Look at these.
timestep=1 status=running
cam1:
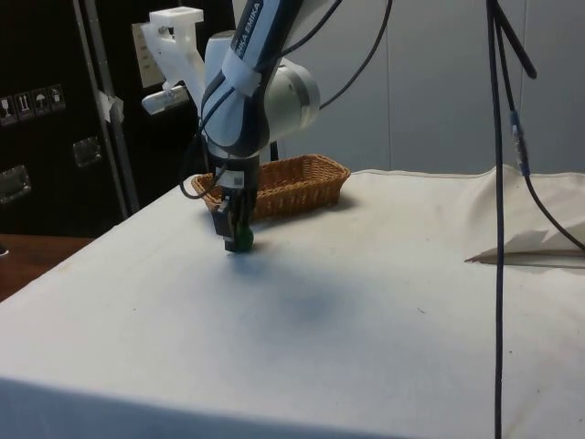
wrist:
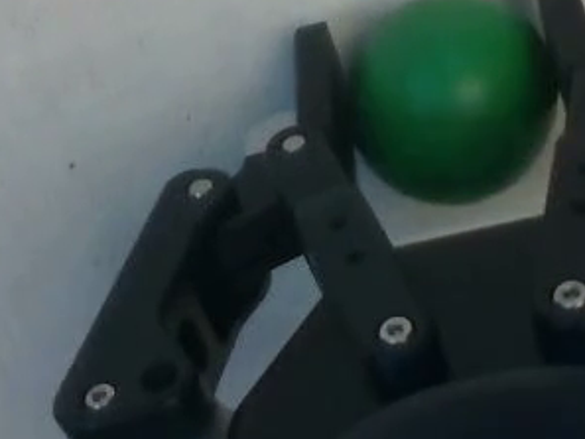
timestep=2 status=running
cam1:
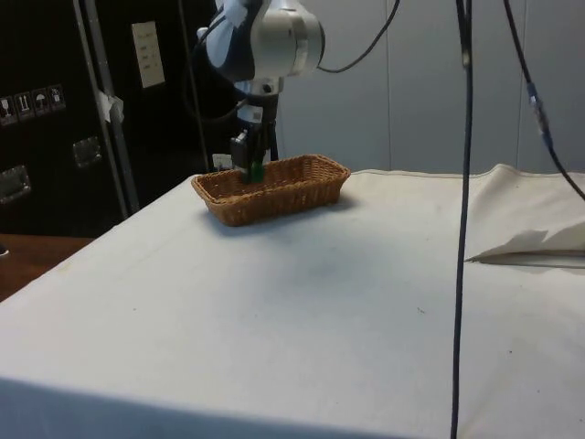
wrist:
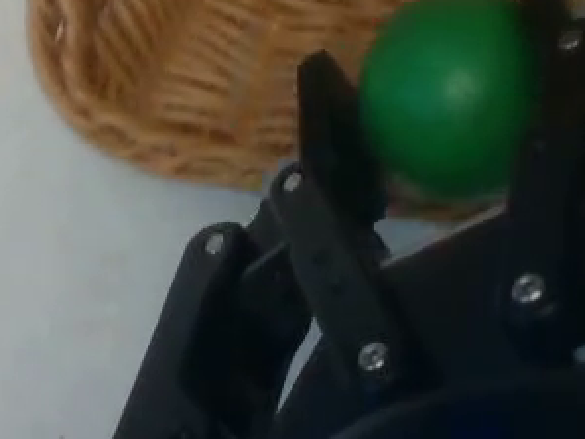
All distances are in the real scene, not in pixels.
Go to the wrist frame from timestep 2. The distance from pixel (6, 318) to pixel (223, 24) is thirteen centimetres.
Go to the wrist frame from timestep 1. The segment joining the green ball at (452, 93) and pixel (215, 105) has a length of six centimetres.
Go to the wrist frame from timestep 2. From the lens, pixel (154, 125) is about thirty centimetres away.
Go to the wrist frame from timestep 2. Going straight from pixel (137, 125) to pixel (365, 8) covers seven centimetres.
